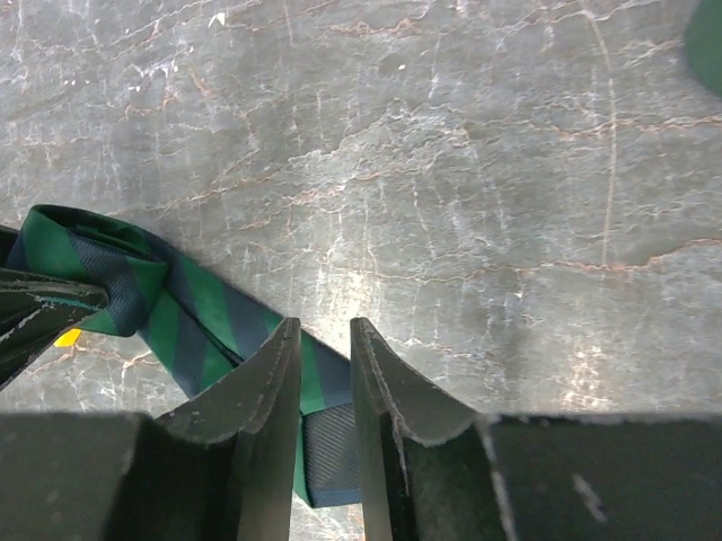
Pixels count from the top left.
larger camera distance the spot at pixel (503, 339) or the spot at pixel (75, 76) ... the spot at pixel (75, 76)
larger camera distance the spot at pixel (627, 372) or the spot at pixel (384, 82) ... the spot at pixel (384, 82)
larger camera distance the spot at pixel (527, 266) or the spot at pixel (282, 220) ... the spot at pixel (282, 220)
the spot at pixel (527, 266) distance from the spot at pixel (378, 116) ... 11 centimeters
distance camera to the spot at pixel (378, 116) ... 26 centimeters
